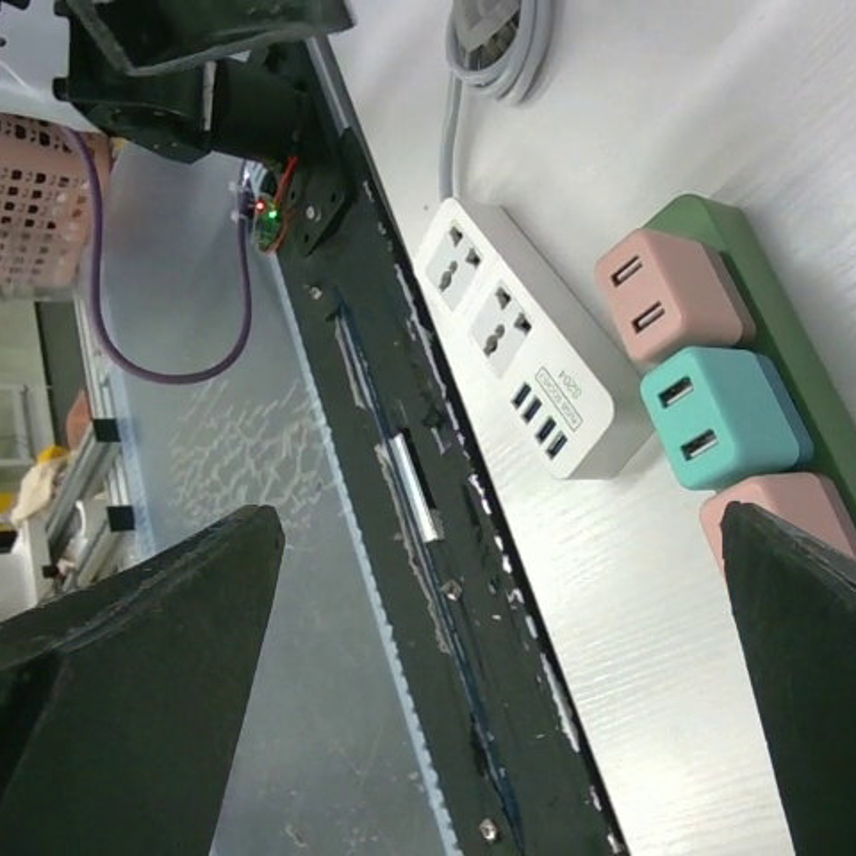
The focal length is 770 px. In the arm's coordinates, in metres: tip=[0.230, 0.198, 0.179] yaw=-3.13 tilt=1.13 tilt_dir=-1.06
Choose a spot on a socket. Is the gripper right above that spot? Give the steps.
Socket: at (562, 373)
Where the gripper would land: (853, 488)
Gap right in the picture ≈ -0.109 m
Gap up in the picture ≈ 0.046 m
Picture right, in the arm's axes = (cos(yaw), sin(yaw)) = (cos(-3.13), sin(-3.13)) = (-1.000, -0.012)
Picture up, in the arm's axes = (-sin(yaw), cos(yaw)) = (0.012, -1.000)
Move = gap right · picture right + gap up · picture up = -0.109 · (-1.000, -0.012) + 0.046 · (0.012, -1.000) = (0.110, -0.045) m
New position = tip + move = (0.230, 0.198) + (0.110, -0.045) = (0.340, 0.153) m
Distance to move = √(0.110² + (-0.045)²) = 0.119 m
Lined up (within 0.02 m)? 0.119 ≥ 0.02, so no
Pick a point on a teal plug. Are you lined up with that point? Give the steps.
Teal plug: at (726, 418)
Where the gripper would land: (853, 488)
Gap right in the picture ≈ -0.006 m
Gap up in the picture ≈ 0.022 m
Picture right, in the arm's axes = (cos(yaw), sin(yaw)) = (cos(-3.13), sin(-3.13)) = (-1.000, -0.012)
Picture up, in the arm's axes = (-sin(yaw), cos(yaw)) = (0.012, -1.000)
Move = gap right · picture right + gap up · picture up = -0.006 · (-1.000, -0.012) + 0.022 · (0.012, -1.000) = (0.006, -0.022) m
New position = tip + move = (0.230, 0.198) + (0.006, -0.022) = (0.236, 0.176) m
Distance to move = √(0.006² + (-0.022)²) = 0.023 m
Lined up (within 0.02 m)? 0.023 ≥ 0.02, so no
